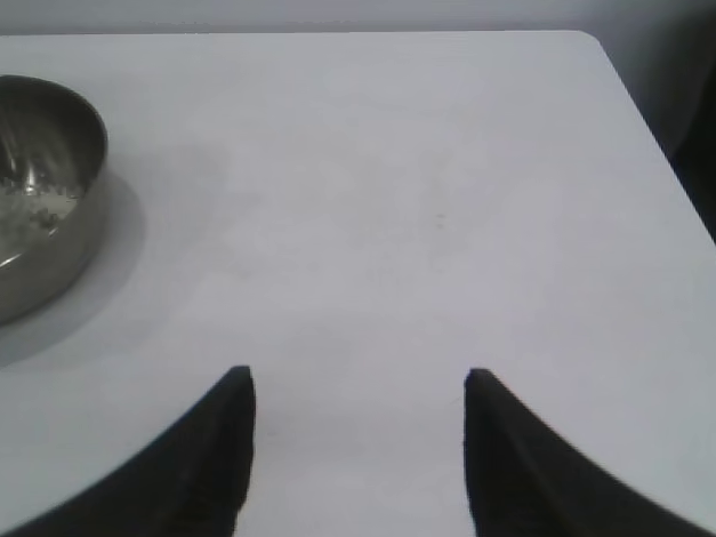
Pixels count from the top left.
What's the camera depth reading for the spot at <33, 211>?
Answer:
Around 0.452 m.
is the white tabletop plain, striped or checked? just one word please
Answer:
plain
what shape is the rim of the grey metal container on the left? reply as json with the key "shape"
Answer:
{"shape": "round"}
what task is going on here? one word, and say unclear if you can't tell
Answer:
unclear
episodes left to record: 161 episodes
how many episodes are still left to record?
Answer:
there are 161 episodes left to record.
